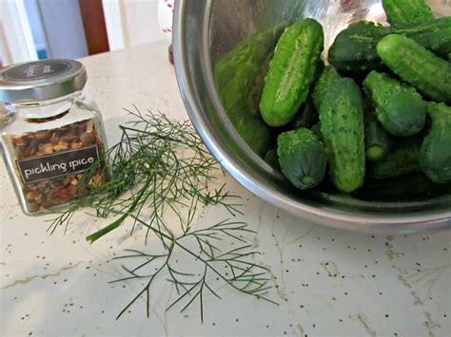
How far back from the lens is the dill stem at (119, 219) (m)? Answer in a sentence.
The distance from the camera to the dill stem at (119, 219) is 0.36 metres.
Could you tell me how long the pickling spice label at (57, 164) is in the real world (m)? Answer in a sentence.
From one end to the other, the pickling spice label at (57, 164) is roughly 0.05 metres.
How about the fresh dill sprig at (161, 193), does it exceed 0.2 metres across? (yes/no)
No.
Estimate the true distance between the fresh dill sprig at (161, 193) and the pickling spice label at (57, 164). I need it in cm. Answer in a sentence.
Taking depth into account, the fresh dill sprig at (161, 193) and the pickling spice label at (57, 164) are 6 centimetres apart.
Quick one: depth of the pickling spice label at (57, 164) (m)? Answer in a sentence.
The distance from the camera to the pickling spice label at (57, 164) is 0.36 metres.
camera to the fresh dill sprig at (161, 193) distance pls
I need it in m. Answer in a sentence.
Along the camera's viewing axis, the fresh dill sprig at (161, 193) is 0.38 metres out.
